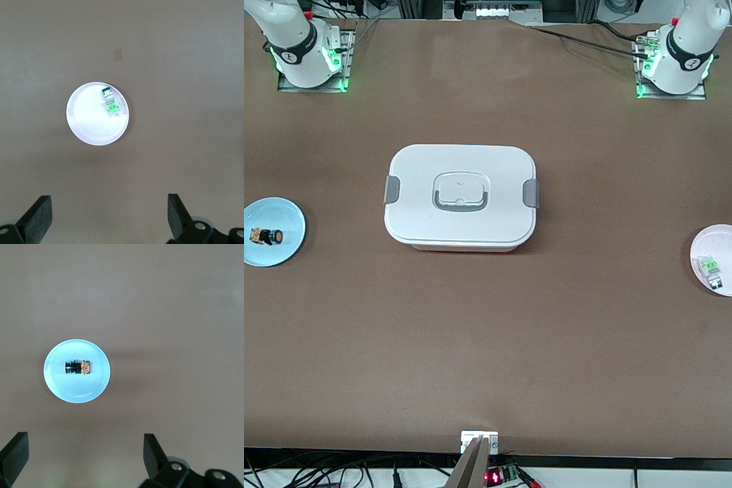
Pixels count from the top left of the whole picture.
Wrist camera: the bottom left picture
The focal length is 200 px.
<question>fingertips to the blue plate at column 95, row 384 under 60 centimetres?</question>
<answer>Yes.</answer>
